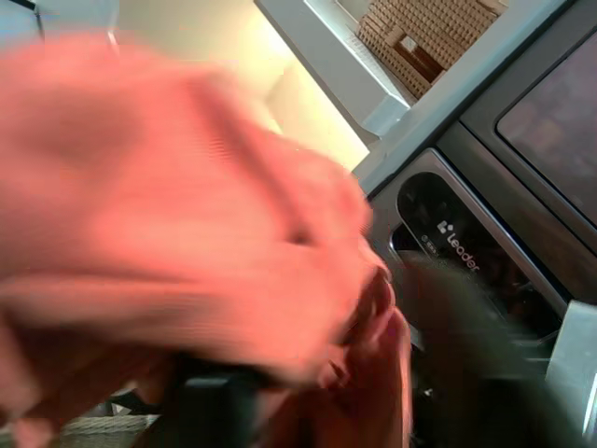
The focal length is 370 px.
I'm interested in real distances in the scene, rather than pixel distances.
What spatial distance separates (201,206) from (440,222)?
0.913 feet

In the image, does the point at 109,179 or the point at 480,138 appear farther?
the point at 480,138

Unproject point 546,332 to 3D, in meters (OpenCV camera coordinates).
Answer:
(0.173, 0.072, 0.250)

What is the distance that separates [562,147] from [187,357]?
29.2cm

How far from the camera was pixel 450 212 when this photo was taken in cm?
30.3

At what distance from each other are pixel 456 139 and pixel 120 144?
0.298 metres

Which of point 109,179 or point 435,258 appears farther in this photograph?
point 435,258

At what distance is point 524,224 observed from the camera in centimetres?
26.5

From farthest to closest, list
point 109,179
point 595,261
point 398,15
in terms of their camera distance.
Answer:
1. point 398,15
2. point 595,261
3. point 109,179

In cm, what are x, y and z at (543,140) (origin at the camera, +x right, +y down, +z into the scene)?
(17.9, -6.3, 26.2)

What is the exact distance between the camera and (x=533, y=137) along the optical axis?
267 millimetres

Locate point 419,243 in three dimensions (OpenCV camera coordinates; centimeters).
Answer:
(10.7, 1.3, 31.8)

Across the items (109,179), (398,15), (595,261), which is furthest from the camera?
(398,15)

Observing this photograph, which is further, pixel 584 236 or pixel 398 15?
pixel 398 15

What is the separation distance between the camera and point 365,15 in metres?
0.504

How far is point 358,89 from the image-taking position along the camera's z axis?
1.016ft

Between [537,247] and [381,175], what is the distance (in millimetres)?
133

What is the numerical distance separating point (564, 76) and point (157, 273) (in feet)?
1.026

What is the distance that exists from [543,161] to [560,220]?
0.146ft

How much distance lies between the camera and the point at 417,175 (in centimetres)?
32.4

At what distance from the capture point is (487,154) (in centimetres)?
28.7

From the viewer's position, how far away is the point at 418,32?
443 mm

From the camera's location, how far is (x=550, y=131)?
25.9 centimetres
